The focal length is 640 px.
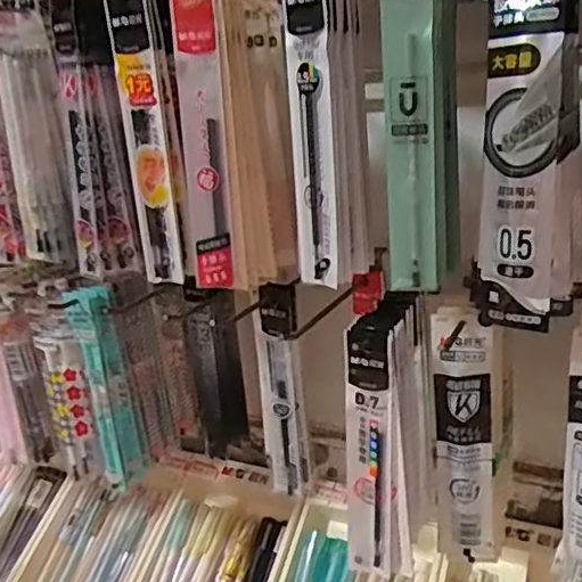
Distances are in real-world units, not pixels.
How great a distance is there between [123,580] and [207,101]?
0.49 m

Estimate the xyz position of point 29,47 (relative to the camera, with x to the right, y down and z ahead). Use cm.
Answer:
(-17.7, -16.5, 43.7)

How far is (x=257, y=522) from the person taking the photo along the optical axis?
631 mm

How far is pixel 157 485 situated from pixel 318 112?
47.6cm

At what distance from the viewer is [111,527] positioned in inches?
26.66

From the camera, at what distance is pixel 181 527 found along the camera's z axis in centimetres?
64.5

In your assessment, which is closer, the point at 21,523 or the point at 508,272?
the point at 508,272

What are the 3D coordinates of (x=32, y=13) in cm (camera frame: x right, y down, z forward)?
(-17.4, -18.7, 43.5)

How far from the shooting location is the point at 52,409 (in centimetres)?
52.3

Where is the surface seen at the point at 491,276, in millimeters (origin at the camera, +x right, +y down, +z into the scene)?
(103, -8, 323)

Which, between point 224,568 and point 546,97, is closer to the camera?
point 546,97

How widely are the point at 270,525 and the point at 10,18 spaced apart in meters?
0.49

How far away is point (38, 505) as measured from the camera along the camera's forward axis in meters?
0.72

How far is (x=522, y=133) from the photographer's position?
29.6 centimetres

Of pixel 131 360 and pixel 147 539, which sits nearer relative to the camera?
pixel 131 360

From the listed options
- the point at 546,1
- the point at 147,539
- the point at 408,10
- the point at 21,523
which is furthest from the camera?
the point at 21,523

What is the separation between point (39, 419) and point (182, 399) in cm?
12.4

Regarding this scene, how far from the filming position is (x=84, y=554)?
0.67 m

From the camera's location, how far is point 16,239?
0.47m

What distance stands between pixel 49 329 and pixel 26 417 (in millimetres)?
89

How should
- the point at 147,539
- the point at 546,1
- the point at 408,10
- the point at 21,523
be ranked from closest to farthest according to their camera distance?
the point at 546,1 < the point at 408,10 < the point at 147,539 < the point at 21,523

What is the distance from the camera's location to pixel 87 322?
48.7 centimetres

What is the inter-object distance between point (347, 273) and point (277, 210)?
0.07 meters
